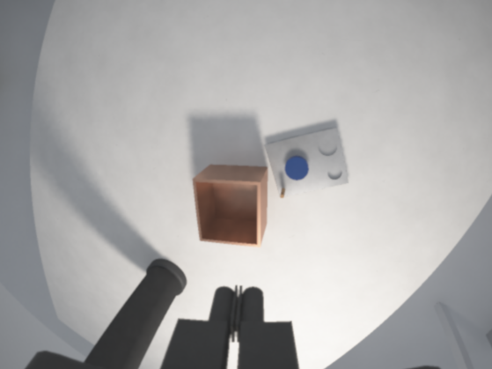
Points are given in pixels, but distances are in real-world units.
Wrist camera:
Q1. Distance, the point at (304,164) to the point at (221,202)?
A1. 146 millimetres

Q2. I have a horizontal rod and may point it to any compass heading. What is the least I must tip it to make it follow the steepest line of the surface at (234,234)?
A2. 90°

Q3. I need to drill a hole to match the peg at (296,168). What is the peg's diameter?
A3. 33 millimetres

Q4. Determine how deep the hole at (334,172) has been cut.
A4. 5 millimetres

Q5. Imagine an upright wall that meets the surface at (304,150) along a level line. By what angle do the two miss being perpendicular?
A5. 0°

